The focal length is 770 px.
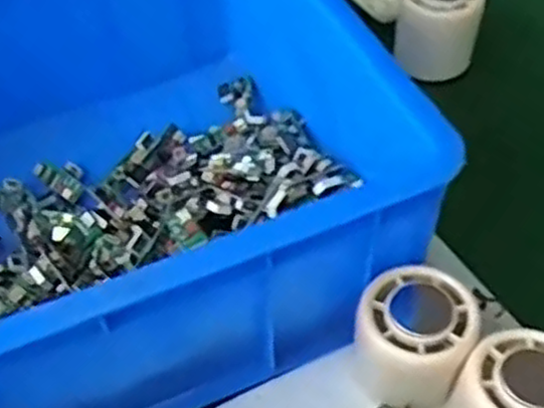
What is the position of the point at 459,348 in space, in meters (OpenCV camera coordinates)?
(0.085, 0.067, 0.350)

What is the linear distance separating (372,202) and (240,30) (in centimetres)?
25.3

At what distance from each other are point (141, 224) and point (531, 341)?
212 mm

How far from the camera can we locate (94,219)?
43.0 cm

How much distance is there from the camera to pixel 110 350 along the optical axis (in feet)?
1.050

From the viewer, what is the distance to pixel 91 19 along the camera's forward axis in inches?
21.30

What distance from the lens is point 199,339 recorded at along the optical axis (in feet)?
1.153

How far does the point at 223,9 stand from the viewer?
54.1cm

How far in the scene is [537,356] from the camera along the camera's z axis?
0.343 meters

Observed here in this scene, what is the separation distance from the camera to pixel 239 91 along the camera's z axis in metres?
0.527

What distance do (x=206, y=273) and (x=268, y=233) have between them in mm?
30

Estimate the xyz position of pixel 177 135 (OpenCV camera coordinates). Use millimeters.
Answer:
(-61, -42, 497)

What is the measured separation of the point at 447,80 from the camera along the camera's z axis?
1.885 feet

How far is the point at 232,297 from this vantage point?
330 mm

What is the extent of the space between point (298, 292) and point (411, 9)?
26.4 cm

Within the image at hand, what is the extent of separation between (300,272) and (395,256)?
0.185 feet

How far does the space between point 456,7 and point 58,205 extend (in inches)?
11.49

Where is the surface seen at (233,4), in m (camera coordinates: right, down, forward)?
(-0.026, -0.129, 0.531)
